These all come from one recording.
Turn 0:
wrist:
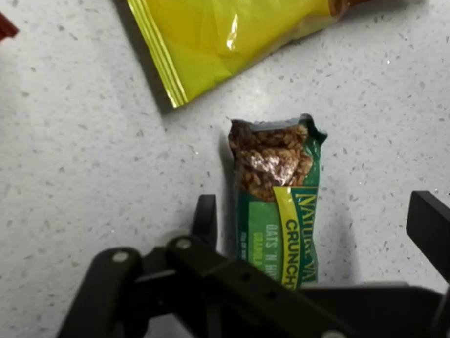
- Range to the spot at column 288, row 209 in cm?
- 17.4 cm
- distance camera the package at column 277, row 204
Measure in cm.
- 17.3 cm
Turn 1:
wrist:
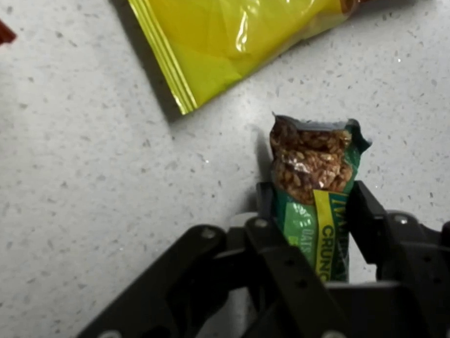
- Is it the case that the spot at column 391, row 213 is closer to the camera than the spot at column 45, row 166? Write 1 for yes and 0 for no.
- 1
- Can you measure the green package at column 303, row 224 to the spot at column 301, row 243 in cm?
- 0.8 cm
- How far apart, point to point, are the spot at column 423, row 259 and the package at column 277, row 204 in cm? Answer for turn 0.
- 11.5 cm
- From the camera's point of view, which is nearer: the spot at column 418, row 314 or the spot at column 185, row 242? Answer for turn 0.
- the spot at column 418, row 314
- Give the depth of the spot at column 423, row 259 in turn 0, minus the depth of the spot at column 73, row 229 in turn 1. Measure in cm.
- 5.5 cm
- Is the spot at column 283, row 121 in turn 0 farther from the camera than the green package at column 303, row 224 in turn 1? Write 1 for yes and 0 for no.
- 1
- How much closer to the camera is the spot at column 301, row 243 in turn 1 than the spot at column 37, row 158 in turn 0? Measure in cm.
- 2.5 cm
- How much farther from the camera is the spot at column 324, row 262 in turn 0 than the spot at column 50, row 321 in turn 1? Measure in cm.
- 4.3 cm
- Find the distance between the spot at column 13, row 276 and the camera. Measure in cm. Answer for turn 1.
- 15.8 cm
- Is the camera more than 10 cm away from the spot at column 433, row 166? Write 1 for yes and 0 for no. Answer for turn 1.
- 1
